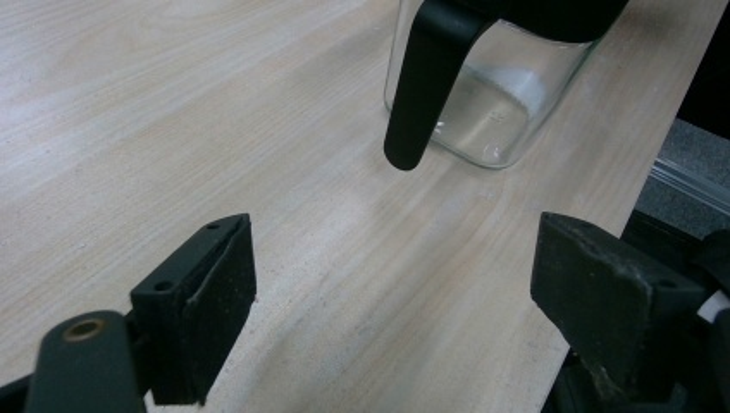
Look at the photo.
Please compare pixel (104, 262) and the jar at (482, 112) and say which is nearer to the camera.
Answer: pixel (104, 262)
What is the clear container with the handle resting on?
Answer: On the tabletop
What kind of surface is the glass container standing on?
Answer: It is standing on a light surface with a wood-grain look.
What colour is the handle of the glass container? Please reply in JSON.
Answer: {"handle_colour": "black"}
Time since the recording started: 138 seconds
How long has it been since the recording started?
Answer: It has been 138 seconds since the recording started.
